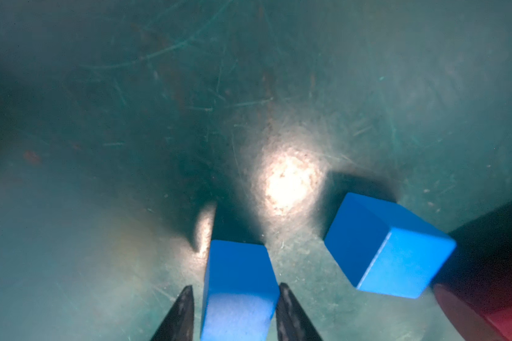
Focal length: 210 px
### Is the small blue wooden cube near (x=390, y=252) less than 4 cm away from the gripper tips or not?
no

